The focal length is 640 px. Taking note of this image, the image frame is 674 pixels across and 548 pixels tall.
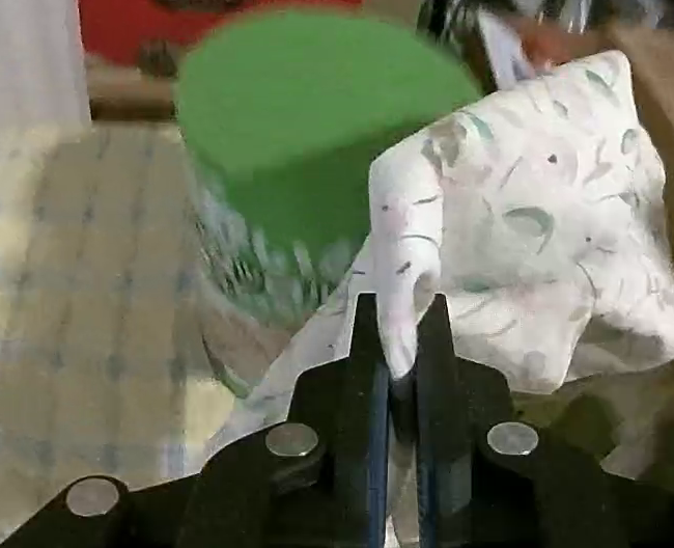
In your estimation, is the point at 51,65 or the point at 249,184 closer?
the point at 249,184

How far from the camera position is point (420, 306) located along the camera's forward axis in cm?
11.7

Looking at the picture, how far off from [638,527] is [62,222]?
1.081 feet

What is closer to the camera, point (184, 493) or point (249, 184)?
point (184, 493)

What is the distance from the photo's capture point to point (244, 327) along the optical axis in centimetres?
22.6

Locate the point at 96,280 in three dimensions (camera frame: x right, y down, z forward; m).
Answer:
(-0.123, 0.007, 0.313)

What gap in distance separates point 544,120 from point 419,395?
69 mm

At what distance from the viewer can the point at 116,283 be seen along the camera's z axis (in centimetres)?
31.3

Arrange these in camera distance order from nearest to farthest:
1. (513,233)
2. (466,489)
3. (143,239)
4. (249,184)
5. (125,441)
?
(466,489)
(513,233)
(249,184)
(125,441)
(143,239)

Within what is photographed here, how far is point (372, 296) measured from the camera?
4.75 inches

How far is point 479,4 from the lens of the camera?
3.171 feet

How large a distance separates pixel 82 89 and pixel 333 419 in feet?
1.63

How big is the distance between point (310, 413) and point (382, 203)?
0.150 feet

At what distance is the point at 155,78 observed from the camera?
0.62 metres

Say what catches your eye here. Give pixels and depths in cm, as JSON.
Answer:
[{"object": "canister", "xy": [309, 115], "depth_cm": 18.7}, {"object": "white patterned cloth bag", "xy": [536, 229], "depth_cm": 13.0}]

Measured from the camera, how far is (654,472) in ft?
0.87

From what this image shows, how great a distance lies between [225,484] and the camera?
7.4 centimetres

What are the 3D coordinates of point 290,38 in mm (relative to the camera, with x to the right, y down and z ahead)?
(-17, -81, 211)
